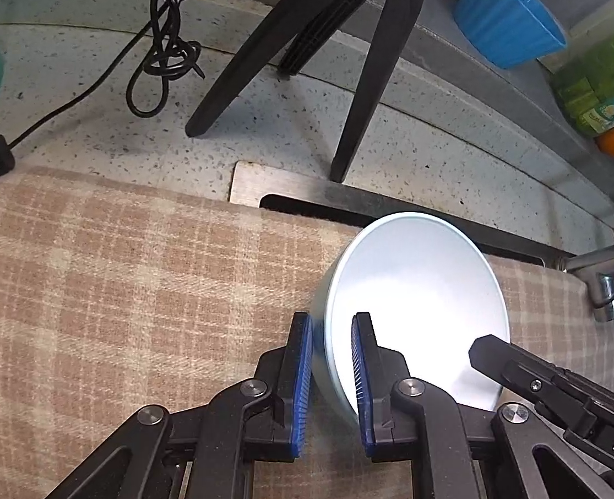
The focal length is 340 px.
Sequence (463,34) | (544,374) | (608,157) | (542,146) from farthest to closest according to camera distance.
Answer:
1. (608,157)
2. (542,146)
3. (463,34)
4. (544,374)

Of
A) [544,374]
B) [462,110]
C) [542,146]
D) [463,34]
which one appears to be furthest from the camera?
[542,146]

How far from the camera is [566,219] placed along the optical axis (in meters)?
0.393

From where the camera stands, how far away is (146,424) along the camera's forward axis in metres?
0.066

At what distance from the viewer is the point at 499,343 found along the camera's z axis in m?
0.141

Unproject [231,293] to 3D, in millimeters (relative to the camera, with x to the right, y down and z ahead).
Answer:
(-38, 22, 165)

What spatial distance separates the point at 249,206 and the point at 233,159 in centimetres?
4.6

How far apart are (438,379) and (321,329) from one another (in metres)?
0.089

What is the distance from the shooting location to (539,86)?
0.284m

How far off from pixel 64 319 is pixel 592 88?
19.66 inches

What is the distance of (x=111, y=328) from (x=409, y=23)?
19.4 cm

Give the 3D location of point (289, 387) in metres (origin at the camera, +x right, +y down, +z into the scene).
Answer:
(-0.005, 0.035, 0.082)

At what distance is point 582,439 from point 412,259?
120mm

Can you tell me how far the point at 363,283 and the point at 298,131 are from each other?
5.33 inches

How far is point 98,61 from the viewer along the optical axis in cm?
19.0

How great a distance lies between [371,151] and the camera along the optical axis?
26.5 cm

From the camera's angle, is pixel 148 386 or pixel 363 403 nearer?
pixel 363 403

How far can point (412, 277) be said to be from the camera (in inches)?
6.75

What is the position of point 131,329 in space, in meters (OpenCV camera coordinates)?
(-0.082, 0.038, 0.141)

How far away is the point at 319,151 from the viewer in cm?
24.4

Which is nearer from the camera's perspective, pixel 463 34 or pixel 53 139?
pixel 53 139

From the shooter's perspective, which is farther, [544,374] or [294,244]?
[294,244]

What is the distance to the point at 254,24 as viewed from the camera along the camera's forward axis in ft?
0.681
